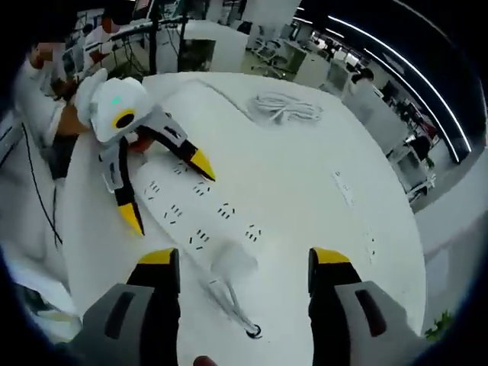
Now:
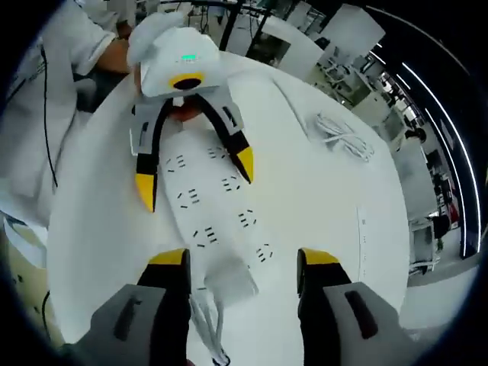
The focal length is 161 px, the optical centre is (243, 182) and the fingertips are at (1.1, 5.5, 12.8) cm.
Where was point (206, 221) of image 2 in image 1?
[195, 226]
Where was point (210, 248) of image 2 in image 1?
[207, 246]
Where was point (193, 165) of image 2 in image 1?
[165, 186]
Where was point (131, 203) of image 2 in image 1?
[125, 235]
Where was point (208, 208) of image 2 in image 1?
[192, 215]
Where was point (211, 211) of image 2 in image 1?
[195, 217]
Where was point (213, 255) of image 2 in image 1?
[210, 249]
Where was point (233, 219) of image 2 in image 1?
[215, 216]
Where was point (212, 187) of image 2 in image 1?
[187, 197]
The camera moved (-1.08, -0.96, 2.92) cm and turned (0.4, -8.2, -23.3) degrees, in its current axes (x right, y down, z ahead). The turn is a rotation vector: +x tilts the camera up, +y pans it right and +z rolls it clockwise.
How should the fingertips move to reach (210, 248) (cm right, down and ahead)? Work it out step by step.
Same point in image 1: (207, 246)
Lens distortion: too large to triangulate
Estimated depth ≈ 15.5 cm
Right of the camera ≈ -3.4 cm
Down from the camera ≈ 7.0 cm
Offset = (right, down, depth) − fingertips = (-3.4, 7.0, 15.5) − (1.1, 5.5, 12.8) = (-4.5, 1.5, 2.7) cm
Between the fingers? no
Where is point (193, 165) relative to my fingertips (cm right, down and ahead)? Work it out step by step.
Same point in image 1: (165, 186)
Lens distortion: small
Corrected for the turn = (165, 186) rotated by (-0.4, 8.2, 23.3) degrees = (195, 162)
Shift in y = 162 − 165 = -3 px, too small to triangulate
Estimated depth ≈ 18.4 cm
Right of the camera ≈ -6.0 cm
Down from the camera ≈ -2.0 cm
Offset = (right, down, depth) − fingertips = (-6.0, -2.0, 18.4) − (1.1, 5.5, 12.8) = (-7.1, -7.5, 5.6) cm
Between the fingers? no
